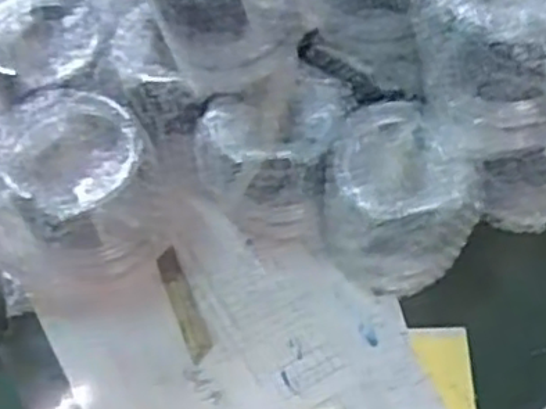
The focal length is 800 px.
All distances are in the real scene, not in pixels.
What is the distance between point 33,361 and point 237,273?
0.552ft

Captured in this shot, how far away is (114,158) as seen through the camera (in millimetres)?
597

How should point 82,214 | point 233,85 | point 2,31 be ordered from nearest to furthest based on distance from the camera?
point 82,214 < point 233,85 < point 2,31

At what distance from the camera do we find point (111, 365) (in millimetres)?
612

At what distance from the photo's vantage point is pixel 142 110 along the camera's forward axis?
64.2 cm

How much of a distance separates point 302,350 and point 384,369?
6.4 cm

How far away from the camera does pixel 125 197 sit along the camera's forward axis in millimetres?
586

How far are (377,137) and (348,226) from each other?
2.84 inches

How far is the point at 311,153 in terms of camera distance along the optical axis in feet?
1.94

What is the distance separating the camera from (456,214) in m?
0.55

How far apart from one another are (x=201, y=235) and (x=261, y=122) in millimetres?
119

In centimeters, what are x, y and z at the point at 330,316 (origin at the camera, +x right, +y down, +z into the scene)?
(4.5, 8.8, 62.3)

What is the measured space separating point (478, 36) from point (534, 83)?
47 mm

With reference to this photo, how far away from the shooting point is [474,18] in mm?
493

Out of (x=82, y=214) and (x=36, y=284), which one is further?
(x=36, y=284)

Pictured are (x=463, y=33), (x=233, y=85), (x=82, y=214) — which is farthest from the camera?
(x=233, y=85)

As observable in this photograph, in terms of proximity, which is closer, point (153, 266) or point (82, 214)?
point (82, 214)

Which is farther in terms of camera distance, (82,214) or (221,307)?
(221,307)

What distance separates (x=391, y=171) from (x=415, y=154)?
0.073 feet

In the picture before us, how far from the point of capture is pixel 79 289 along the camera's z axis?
0.65 meters

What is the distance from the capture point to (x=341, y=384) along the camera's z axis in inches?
23.22

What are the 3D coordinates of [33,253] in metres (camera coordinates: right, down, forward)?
(-0.179, 0.037, 0.615)

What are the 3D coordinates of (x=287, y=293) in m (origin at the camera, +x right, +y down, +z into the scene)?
(0.012, 0.071, 0.639)
